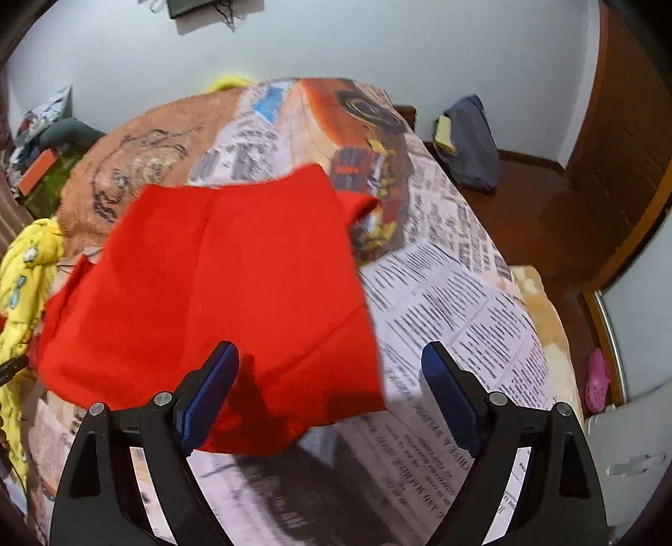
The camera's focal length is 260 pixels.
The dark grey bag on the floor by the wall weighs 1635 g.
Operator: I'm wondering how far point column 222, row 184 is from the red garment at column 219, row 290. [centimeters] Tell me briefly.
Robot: Around 19.8 cm, point to point.
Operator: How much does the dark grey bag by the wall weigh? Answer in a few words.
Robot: 1635 g
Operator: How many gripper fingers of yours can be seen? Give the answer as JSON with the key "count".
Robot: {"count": 2}
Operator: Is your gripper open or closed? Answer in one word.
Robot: Open
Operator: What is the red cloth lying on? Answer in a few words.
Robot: The bed with a printed sheet
